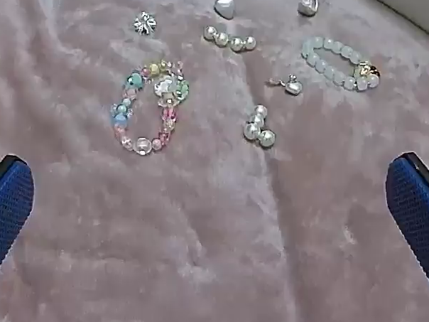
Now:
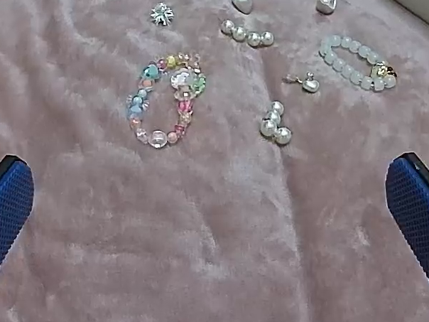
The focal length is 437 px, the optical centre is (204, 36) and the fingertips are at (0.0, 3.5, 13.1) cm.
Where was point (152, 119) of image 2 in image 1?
[137, 127]
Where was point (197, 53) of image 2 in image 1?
[180, 60]
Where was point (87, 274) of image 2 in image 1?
[76, 281]
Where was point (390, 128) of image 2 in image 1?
[374, 127]
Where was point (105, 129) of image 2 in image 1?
[90, 138]
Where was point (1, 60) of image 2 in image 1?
out of view
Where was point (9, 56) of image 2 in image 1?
out of view
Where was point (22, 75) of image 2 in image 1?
[8, 89]
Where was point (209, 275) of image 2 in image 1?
[196, 278]
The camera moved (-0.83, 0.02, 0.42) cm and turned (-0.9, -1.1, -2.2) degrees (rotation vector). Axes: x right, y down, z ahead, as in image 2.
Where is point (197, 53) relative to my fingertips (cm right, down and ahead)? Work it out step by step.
In image 1: (180, 60)
Lens distortion: small
Corrected for the turn = (180, 60) rotated by (0.9, 1.1, 2.2) degrees = (188, 52)
Shift in x = 188 - 197 = -9 px, too small to triangulate
Estimated depth ≈ 35.5 cm
Right of the camera = (x - centre x) · depth / focal length = (197 - 204) · 35.5 / 437 = -0.6 cm
Down from the camera = (y - centre y) · depth / focal length = (53 - 36) · 35.5 / 437 = 1.4 cm
Offset = (right, down, depth) - fingertips = (-0.6, 1.4, 35.5) - (0.0, 3.5, 13.1) = (-0.6, -2.1, 22.4) cm
If I closed now, would that point be between the fingertips? no
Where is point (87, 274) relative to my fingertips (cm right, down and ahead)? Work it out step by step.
In image 1: (76, 281)
Lens distortion: too large to triangulate
Estimated depth ≈ 20.8 cm
Right of the camera ≈ -6.4 cm
Down from the camera ≈ 13.0 cm
Offset = (right, down, depth) - fingertips = (-6.4, 13.0, 20.8) - (0.0, 3.5, 13.1) = (-6.4, 9.5, 7.7) cm
If I closed now, would that point be between the fingertips? no
